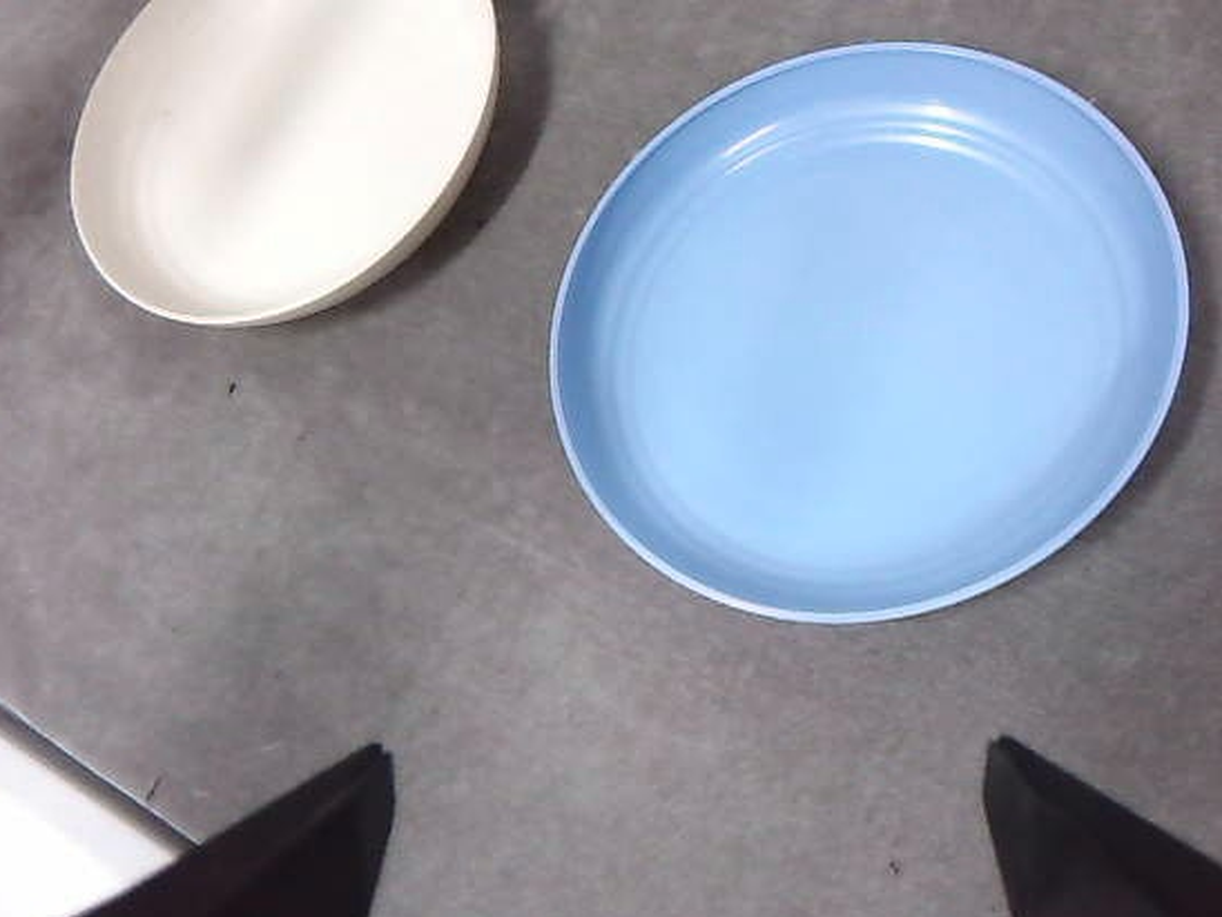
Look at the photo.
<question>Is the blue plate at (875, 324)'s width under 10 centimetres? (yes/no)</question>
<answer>no</answer>
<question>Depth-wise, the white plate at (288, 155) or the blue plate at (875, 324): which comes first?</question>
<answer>the blue plate</answer>
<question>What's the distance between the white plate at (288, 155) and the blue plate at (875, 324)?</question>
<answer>around 25.6 centimetres</answer>
